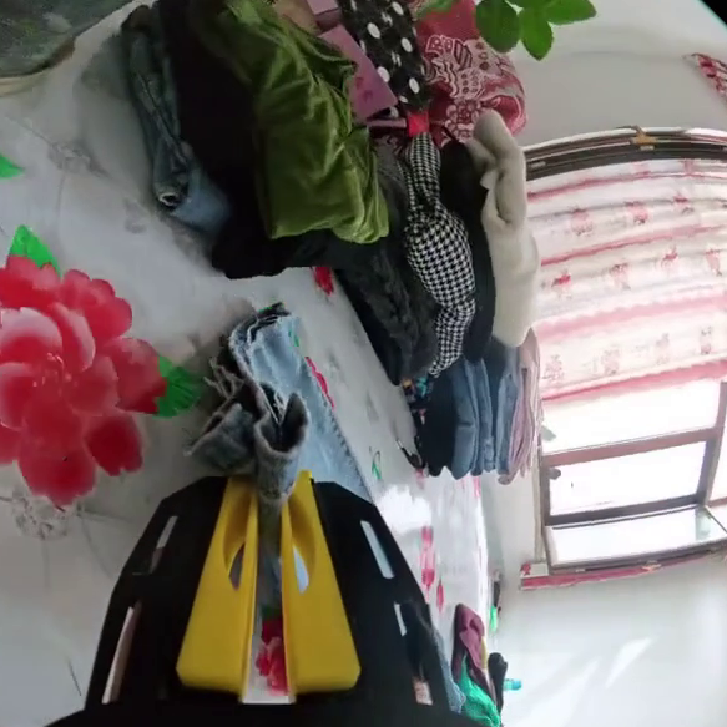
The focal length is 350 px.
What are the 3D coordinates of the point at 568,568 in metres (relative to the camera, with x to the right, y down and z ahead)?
(1.492, 1.233, 1.966)

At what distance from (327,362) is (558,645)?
9.572 ft

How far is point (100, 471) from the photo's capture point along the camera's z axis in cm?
13.8

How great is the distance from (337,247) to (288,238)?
69mm

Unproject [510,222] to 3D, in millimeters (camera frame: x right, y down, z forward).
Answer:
(208, -202, 475)

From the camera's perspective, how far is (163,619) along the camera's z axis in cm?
5.0

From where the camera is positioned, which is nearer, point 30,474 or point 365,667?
point 365,667

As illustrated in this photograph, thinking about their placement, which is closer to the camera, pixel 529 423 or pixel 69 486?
pixel 69 486

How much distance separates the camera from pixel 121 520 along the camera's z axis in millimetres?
139

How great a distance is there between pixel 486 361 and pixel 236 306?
556 millimetres

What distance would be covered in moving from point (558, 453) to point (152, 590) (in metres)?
2.813

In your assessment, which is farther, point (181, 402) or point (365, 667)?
point (181, 402)

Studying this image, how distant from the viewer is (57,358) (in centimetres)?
13.7

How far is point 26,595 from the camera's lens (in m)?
0.076

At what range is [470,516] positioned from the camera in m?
1.503

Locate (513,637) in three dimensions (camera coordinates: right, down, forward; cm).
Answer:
(132.0, 195.7, 209.0)

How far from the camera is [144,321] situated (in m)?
0.202

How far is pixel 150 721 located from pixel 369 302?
22.30 inches

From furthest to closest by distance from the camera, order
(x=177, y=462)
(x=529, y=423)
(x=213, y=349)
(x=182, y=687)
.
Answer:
(x=529, y=423) > (x=213, y=349) > (x=177, y=462) > (x=182, y=687)

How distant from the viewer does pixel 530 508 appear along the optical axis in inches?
89.33

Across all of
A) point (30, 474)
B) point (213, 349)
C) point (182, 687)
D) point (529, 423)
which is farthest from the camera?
point (529, 423)

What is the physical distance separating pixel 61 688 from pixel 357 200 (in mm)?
358

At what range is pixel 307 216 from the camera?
0.810 feet
